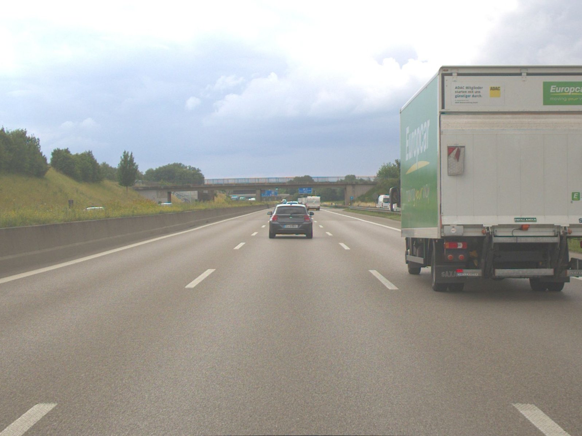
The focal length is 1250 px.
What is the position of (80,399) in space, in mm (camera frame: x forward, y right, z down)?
(9523, -1608, 1376)

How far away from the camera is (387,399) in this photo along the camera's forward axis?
9512 mm

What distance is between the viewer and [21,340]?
1345cm

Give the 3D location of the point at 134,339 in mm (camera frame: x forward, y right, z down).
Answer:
(13399, -1683, 1300)

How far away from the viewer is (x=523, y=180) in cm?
1723

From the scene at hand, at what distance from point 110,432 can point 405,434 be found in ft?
6.35

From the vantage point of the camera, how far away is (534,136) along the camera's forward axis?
17222mm

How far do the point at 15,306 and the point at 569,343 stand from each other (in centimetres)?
806

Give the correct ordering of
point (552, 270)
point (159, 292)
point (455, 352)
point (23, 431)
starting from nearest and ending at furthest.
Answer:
1. point (23, 431)
2. point (455, 352)
3. point (552, 270)
4. point (159, 292)

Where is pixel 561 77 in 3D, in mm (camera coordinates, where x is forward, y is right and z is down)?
(17281, 3758, -1939)

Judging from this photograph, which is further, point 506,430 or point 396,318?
point 396,318

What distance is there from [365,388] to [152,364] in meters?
2.54

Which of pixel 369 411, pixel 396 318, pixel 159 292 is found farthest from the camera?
pixel 159 292

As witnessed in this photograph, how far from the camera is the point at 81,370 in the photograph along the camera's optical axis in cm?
1102

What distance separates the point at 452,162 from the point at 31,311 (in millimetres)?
6108

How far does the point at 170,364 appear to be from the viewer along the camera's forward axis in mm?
11472

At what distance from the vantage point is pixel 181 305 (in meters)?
17.7

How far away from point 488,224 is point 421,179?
547 cm

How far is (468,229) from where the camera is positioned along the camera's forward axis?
56.5 feet

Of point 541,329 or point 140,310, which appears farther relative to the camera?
point 140,310

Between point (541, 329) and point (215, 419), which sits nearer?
point (215, 419)

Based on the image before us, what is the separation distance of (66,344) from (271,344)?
213 cm

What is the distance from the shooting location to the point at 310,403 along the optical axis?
929 cm
